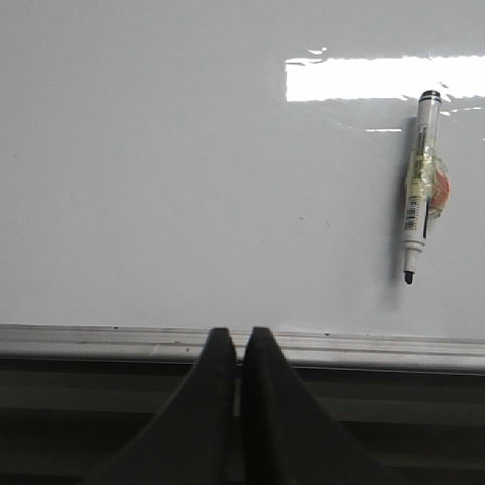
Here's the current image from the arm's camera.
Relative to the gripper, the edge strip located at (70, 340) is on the left.
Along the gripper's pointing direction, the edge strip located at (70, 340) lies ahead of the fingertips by 18.1 centimeters.
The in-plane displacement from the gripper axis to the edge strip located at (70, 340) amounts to 10.8 centimeters to the left and 11.3 centimeters down.
